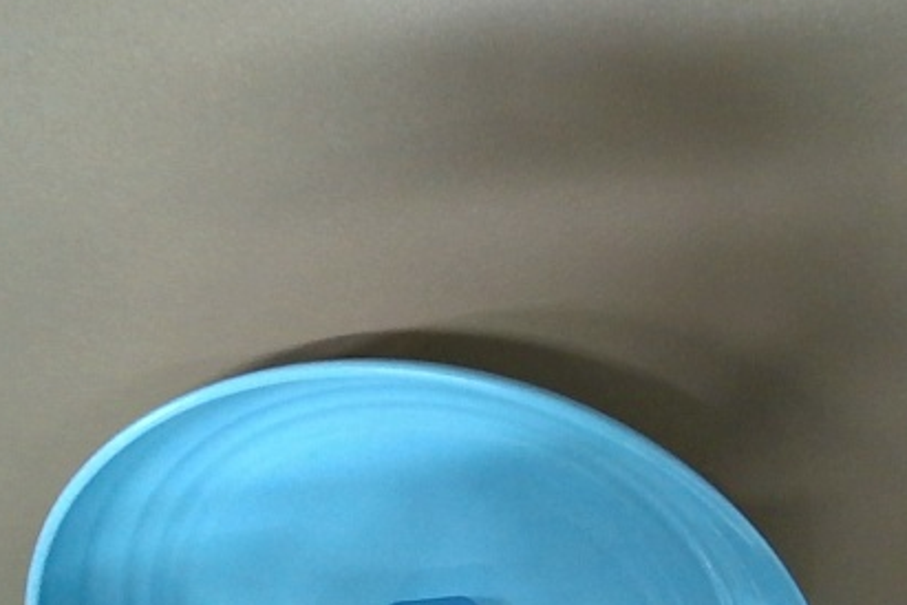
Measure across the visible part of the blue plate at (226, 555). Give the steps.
True size: about 17.4 cm
Edges: (26, 595), (790, 581)
Size in the image = sqrt((790 - 26)^2 + (595 - 581)^2) = 764 px
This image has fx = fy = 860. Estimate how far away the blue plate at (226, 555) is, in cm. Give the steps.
Depth = focal length * true size / size in the image = 860 * 17.4 / 764 = 19.6 cm
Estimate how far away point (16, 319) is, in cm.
19.7
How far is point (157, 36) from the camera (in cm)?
16.7
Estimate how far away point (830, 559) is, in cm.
20.5
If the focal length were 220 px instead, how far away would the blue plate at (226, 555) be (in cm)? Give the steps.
Depth = focal length * true size / size in the image = 220 * 17.4 / 764 = 5.0 cm
